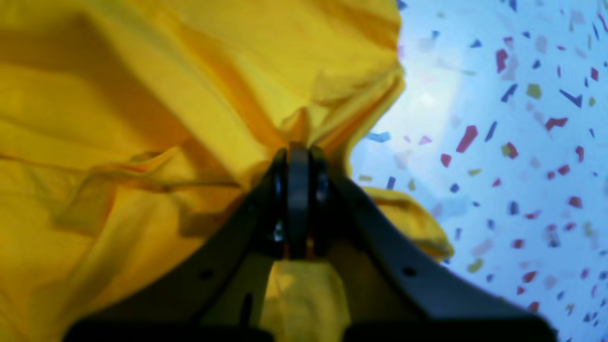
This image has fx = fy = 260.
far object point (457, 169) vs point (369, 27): point (457, 169)
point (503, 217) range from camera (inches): 7.7
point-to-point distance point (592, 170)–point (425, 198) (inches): 6.1
